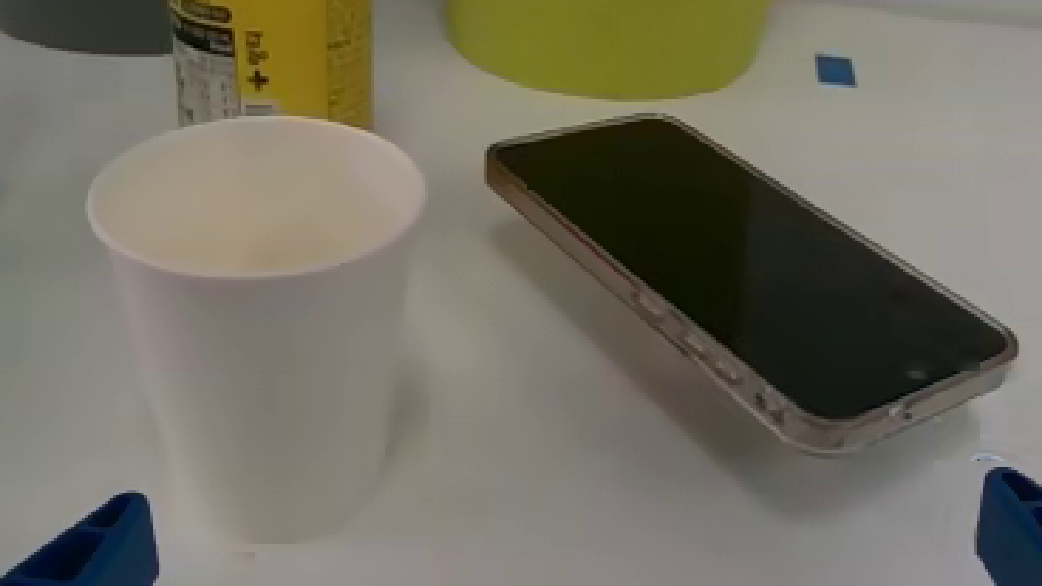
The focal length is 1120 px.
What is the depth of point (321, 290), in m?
0.222
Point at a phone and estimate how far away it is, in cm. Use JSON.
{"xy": [814, 332], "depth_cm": 29.0}
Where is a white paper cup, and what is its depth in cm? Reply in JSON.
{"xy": [261, 298], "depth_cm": 21.8}
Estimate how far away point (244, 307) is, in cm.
21.9
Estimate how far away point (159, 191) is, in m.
0.255
